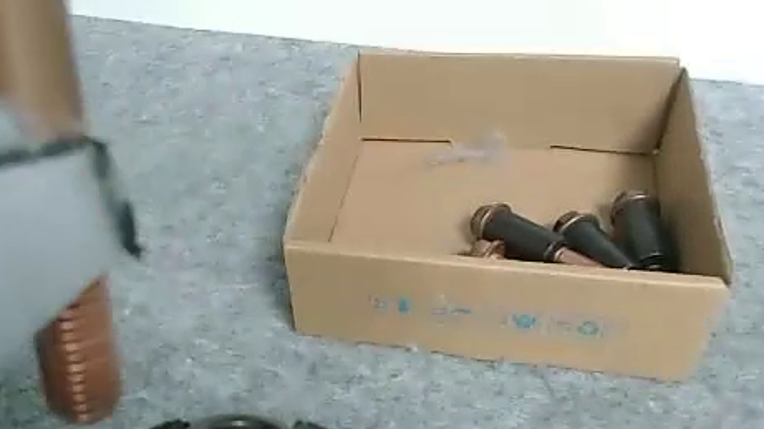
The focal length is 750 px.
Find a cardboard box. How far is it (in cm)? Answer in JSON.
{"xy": [587, 126], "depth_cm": 36.4}
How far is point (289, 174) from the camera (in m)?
0.392
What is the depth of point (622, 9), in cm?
42.0
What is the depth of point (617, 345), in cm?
26.7
